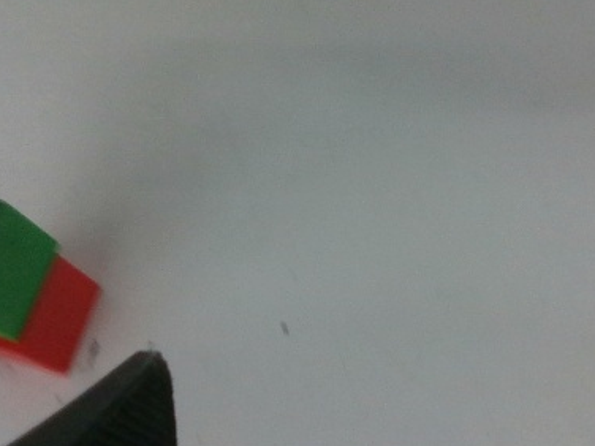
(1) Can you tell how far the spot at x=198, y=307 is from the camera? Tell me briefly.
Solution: It's 39.7 cm away.
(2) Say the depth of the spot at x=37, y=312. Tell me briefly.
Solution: About 34.9 cm from the camera.
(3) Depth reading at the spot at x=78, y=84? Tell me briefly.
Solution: 47.7 cm.
